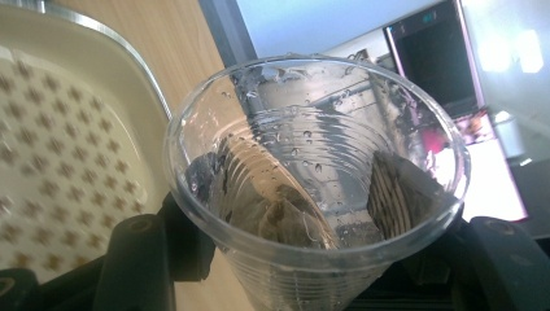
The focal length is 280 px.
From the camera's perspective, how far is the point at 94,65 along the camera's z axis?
14.9cm

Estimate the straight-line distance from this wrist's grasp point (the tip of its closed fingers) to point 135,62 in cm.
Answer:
11.4

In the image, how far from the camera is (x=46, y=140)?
0.421ft

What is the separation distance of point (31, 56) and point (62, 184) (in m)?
0.062

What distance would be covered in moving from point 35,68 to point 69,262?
92 millimetres

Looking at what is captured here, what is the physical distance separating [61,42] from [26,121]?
0.042 metres

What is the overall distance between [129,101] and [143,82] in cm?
1.4

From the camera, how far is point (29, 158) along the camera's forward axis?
12.1 centimetres

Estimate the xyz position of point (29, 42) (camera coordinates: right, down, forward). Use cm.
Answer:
(-11.2, -5.2, 12.8)

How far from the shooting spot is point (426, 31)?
149.0 centimetres

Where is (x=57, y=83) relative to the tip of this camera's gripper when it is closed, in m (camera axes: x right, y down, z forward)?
(-0.116, -0.044, 0.026)

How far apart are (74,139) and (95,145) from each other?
0.010 m

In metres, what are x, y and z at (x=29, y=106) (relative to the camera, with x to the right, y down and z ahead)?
(-0.110, -0.022, 0.126)

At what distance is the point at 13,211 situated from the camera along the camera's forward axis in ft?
0.371

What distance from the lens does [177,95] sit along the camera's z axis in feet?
1.144

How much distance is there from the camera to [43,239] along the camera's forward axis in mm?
119

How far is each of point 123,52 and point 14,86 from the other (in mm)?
50

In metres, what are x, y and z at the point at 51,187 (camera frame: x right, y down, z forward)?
(-0.100, 0.014, 0.126)

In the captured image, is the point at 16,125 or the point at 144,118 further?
the point at 144,118

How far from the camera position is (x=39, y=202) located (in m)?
0.121

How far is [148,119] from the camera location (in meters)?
0.163
